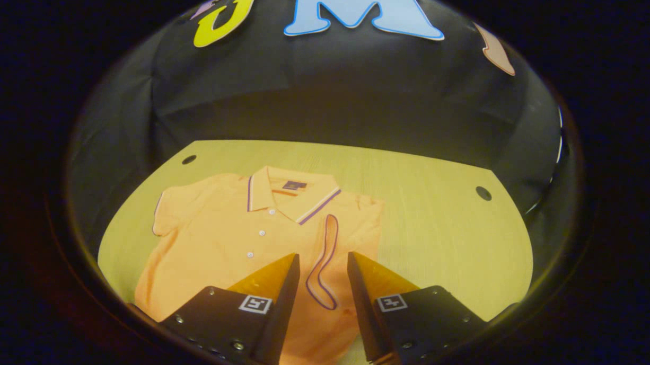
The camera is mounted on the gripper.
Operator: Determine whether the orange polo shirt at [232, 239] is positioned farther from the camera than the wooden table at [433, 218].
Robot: No
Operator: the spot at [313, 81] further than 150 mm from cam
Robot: Yes
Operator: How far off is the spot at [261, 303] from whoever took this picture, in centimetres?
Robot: Approximately 6.1 cm
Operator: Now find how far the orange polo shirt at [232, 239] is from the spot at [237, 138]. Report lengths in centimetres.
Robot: Approximately 40.3 cm
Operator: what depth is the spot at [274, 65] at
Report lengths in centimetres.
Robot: Approximately 28.8 cm
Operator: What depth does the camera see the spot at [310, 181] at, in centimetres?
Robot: Approximately 31.8 cm
